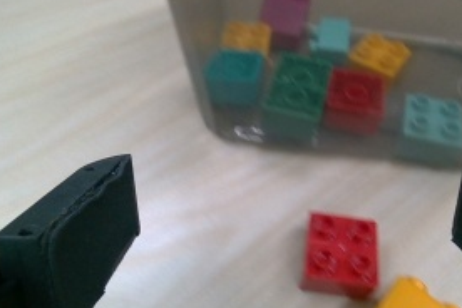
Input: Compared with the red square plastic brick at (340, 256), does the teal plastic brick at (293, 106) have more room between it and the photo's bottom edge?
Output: yes
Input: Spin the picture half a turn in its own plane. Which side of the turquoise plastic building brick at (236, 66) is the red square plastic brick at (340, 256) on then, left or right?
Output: left
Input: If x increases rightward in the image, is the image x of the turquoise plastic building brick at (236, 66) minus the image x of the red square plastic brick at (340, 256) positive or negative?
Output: negative
